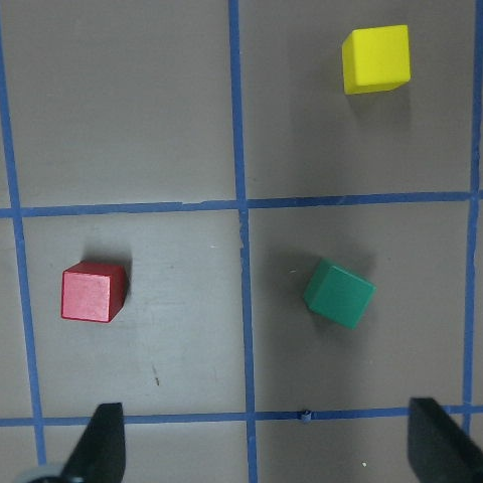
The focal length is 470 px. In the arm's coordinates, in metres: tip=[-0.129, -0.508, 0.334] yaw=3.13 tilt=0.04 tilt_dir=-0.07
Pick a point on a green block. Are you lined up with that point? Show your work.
Green block: at (339, 292)
Where the gripper would land: (252, 261)
Offset right in the image ≈ 0.082 m
Offset up in the image ≈ -0.023 m
Image right, in the arm's axes = (cos(yaw), sin(yaw)) = (cos(3.13), sin(3.13)) = (-1.000, 0.012)
Image up, in the arm's axes = (-sin(yaw), cos(yaw)) = (-0.012, -1.000)
Move = offset right × image right + offset up × image up = 0.082 × (-1.000, 0.012) + (-0.023) × (-0.012, -1.000) = (-0.082, 0.024) m
Goal = tip + move = (-0.129, -0.508) + (-0.082, 0.024) = (-0.211, -0.484) m
Distance to move = √((-0.082)² + 0.024²) = 0.085 m
Lined up (within 0.02 m)? 0.085 ≥ 0.02, so no
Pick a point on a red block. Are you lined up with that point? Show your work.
Red block: at (92, 292)
Where the gripper would land: (252, 261)
Offset right in the image ≈ -0.156 m
Offset up in the image ≈ -0.020 m
Image right, in the arm's axes = (cos(yaw), sin(yaw)) = (cos(3.13), sin(3.13)) = (-1.000, 0.012)
Image up, in the arm's axes = (-sin(yaw), cos(yaw)) = (-0.012, -1.000)
Move = offset right × image right + offset up × image up = -0.156 × (-1.000, 0.012) + (-0.020) × (-0.012, -1.000) = (0.156, 0.018) m
Goal = tip + move = (-0.129, -0.508) + (0.156, 0.018) = (0.027, -0.490) m
Distance to move = √(0.156² + 0.018²) = 0.157 m
Lined up (within 0.02 m)? 0.157 ≥ 0.02, so no
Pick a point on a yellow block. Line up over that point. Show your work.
Yellow block: at (377, 58)
Where the gripper would land: (252, 261)
Offset right in the image ≈ 0.114 m
Offset up in the image ≈ 0.190 m
Image right, in the arm's axes = (cos(yaw), sin(yaw)) = (cos(3.13), sin(3.13)) = (-1.000, 0.012)
Image up, in the arm's axes = (-sin(yaw), cos(yaw)) = (-0.012, -1.000)
Move = offset right × image right + offset up × image up = 0.114 × (-1.000, 0.012) + 0.190 × (-0.012, -1.000) = (-0.116, -0.189) m
Goal = tip + move = (-0.129, -0.508) + (-0.116, -0.189) = (-0.245, -0.697) m
Distance to move = √((-0.116)² + (-0.189)²) = 0.222 m
Lined up before moving (within 0.02 m)? 0.222 ≥ 0.02, so no
